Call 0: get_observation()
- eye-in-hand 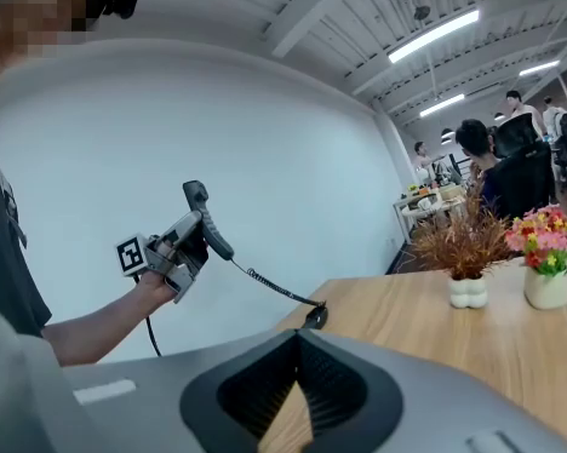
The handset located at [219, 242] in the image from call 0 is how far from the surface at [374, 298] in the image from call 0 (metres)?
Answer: I get 0.55 m.
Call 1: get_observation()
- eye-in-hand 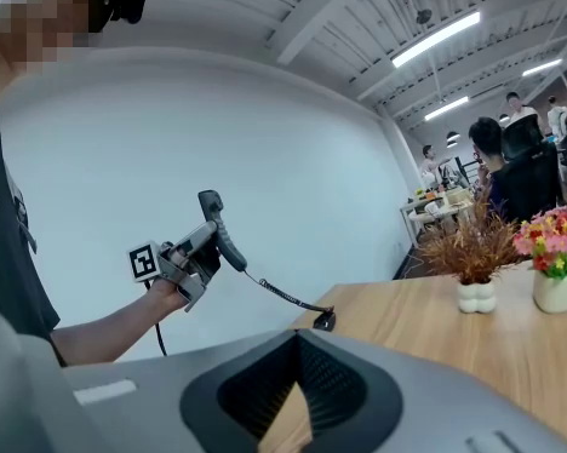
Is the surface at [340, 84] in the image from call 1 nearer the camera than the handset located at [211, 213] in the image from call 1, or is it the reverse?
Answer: The nearer one is the handset located at [211, 213] in the image from call 1.
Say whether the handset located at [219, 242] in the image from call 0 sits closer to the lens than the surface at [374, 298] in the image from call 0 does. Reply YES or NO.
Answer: YES
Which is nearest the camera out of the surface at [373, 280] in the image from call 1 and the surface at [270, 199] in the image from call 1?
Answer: The surface at [270, 199] in the image from call 1 is closer to the camera.
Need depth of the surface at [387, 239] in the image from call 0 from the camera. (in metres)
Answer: 2.33 m from the camera.
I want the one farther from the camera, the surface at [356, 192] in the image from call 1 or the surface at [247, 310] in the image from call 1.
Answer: The farther one is the surface at [356, 192] in the image from call 1.
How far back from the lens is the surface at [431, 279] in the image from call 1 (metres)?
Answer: Roughly 0.53 m.
